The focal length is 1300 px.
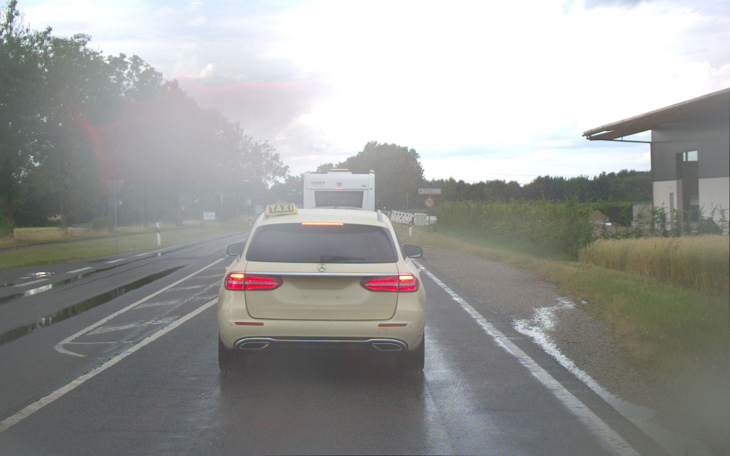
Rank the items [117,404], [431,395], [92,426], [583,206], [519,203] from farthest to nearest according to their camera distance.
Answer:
[519,203] → [583,206] → [431,395] → [117,404] → [92,426]

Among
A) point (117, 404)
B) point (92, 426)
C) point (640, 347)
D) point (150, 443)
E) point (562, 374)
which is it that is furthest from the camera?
point (640, 347)

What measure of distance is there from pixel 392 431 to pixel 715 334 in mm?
6460

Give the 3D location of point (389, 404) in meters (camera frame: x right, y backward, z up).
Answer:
(0.21, -10.22, -1.42)

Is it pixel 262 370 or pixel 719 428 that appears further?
pixel 262 370

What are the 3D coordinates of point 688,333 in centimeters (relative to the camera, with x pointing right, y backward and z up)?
(350, -1397, -118)

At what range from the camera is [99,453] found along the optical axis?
8.00 m

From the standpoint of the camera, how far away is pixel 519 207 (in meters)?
61.6

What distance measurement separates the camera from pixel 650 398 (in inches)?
404

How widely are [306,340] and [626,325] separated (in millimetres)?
6668

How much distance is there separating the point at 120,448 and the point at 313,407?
2.51m

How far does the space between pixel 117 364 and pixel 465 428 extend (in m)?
4.59

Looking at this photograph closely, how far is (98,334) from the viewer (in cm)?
1534

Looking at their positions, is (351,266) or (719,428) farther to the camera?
(351,266)

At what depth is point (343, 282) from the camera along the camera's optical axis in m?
10.7

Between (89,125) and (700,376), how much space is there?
205 ft

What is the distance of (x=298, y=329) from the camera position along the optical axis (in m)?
10.6

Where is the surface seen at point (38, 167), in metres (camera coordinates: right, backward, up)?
(-17.03, -68.59, 2.94)

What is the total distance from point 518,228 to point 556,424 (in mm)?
52443

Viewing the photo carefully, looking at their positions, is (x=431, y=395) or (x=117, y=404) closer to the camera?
(x=117, y=404)

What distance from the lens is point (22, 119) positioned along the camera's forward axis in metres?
55.9

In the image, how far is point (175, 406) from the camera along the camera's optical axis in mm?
9928

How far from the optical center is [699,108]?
2900 inches
